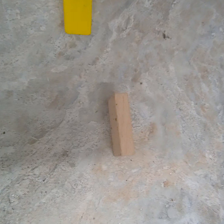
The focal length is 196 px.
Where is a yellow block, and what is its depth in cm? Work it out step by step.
Location: (76, 10)
Opposite edges: (63, 8), (91, 8)
Size in pixels = 91 − 63 = 28 px
Actual size ≈ 3.0 cm
Depth = focal length × actual size ÷ size in pixels = 196 × 3.0 ÷ 28 = 21.0 cm
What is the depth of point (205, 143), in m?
0.25
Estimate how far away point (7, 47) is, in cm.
20.2
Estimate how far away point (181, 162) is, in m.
0.24
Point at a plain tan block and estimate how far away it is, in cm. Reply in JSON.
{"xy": [120, 124], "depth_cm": 19.4}
